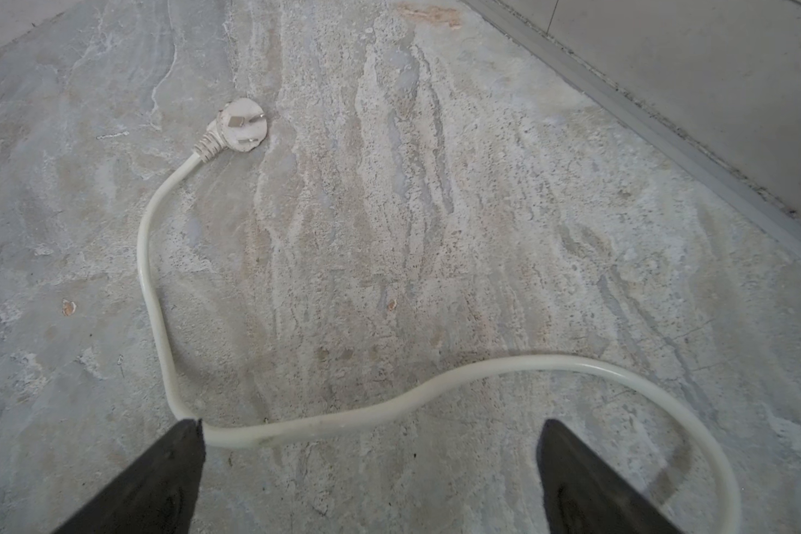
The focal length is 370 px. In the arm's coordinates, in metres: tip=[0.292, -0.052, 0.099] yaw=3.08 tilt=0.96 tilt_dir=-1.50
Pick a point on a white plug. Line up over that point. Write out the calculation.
White plug: pixel (235, 130)
Where the gripper would land: (391, 439)
Error right in the picture ≈ -0.094 m
Error up in the picture ≈ 0.169 m
Picture right, in the arm's axes = (cos(yaw), sin(yaw)) = (cos(3.08), sin(3.08)) = (-0.998, 0.062)
Picture up, in the arm's axes = (-sin(yaw), cos(yaw)) = (-0.062, -0.998)
Move = error right × picture right + error up × picture up = -0.094 × (-0.998, 0.062) + 0.169 × (-0.062, -0.998) = (0.083, -0.174) m
New position = tip + move = (0.292, -0.052) + (0.083, -0.174) = (0.375, -0.226) m
Length of the move = √(0.083² + (-0.174)²) = 0.193 m
Already lined up (within 0.02 m)? 0.193 ≥ 0.02, so no
